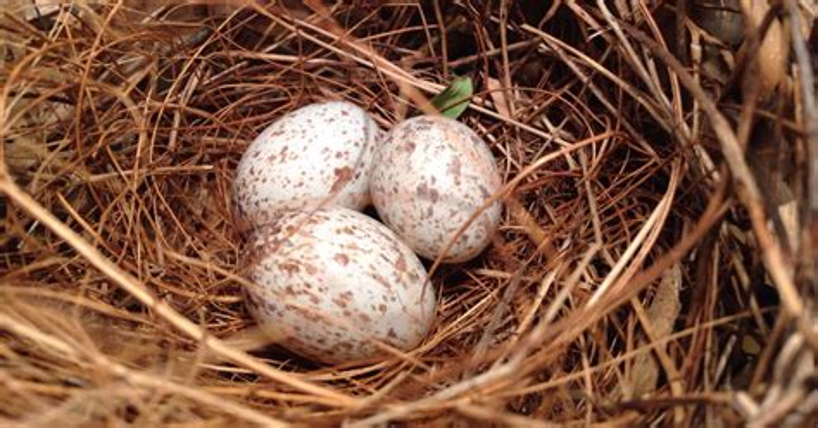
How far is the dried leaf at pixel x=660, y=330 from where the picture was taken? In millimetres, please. 148 mm
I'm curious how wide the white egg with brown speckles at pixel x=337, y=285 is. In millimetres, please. 18 mm
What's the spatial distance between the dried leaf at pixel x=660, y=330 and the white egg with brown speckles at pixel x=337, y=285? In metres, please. 0.038 m
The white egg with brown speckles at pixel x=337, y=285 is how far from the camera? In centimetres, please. 15.3 cm
